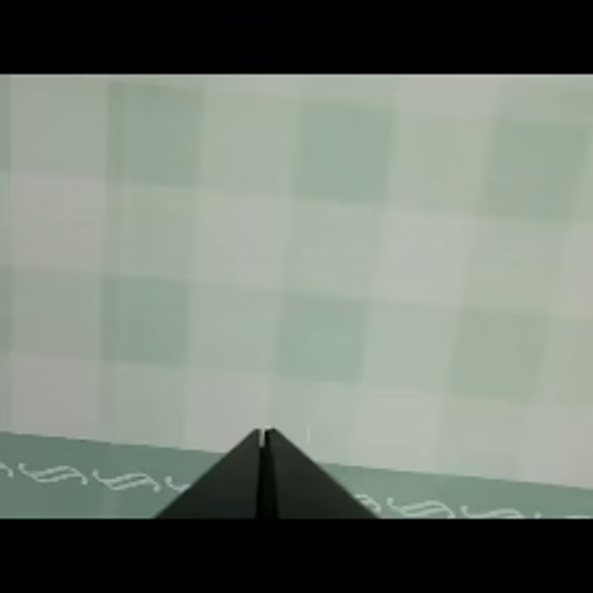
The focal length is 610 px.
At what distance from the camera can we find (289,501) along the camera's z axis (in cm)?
14.0

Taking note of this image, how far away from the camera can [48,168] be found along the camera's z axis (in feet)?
0.910

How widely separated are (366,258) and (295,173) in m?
0.051

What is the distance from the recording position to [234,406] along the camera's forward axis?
0.301m

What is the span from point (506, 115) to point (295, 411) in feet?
0.547

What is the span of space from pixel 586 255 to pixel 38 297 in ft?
0.844

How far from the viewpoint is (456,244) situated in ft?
0.924

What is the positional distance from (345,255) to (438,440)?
0.344 feet

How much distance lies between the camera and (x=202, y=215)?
0.282 m

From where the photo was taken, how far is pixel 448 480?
31.0 cm

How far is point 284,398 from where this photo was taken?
299mm

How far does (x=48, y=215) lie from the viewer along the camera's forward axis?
0.926 feet

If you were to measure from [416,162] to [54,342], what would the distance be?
19.1cm

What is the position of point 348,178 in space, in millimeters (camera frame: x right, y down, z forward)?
(41, -69, 276)

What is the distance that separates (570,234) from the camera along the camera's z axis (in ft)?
0.916

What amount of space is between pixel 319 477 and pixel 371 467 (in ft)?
0.545

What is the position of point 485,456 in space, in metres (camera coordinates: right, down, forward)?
(0.115, 0.064, 0.306)

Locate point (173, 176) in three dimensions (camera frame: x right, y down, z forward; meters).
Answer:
(-0.038, -0.070, 0.278)
